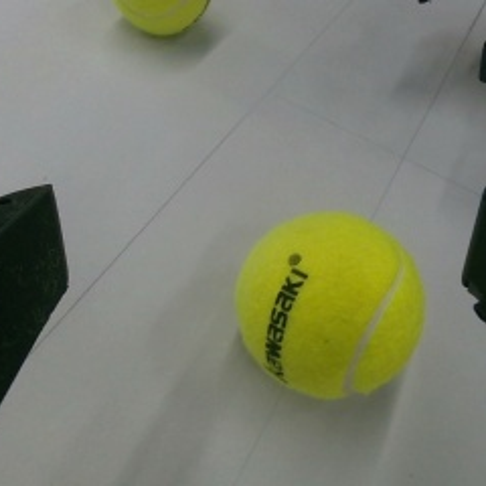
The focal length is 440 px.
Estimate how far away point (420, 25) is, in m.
0.347
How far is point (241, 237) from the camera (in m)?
0.215
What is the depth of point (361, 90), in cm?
29.2
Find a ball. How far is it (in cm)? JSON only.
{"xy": [333, 302], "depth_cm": 13.3}
